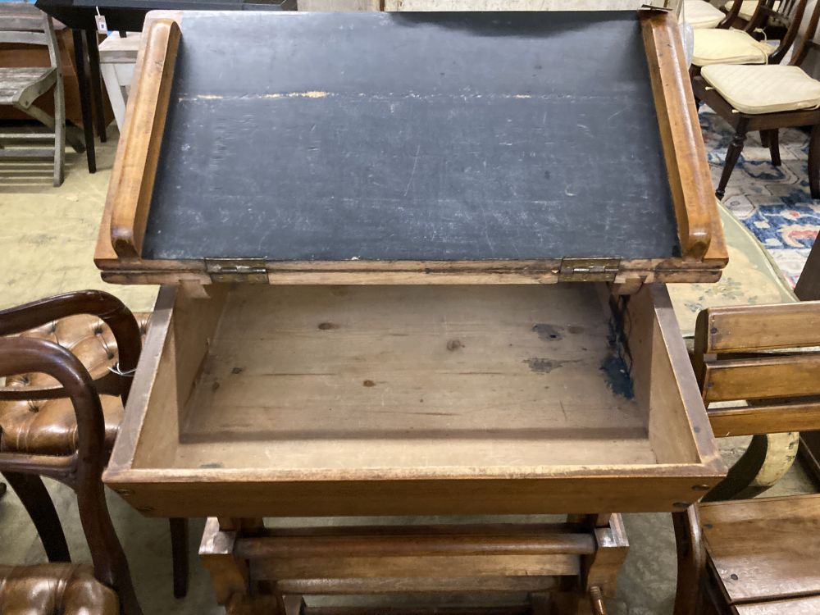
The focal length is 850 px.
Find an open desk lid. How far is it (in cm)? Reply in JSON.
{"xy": [410, 153], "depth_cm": 97.0}
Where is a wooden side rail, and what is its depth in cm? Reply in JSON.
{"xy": [680, 134], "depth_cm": 94.0}
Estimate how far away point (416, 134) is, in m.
0.978
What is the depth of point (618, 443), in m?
0.990
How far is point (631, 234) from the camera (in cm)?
92.5
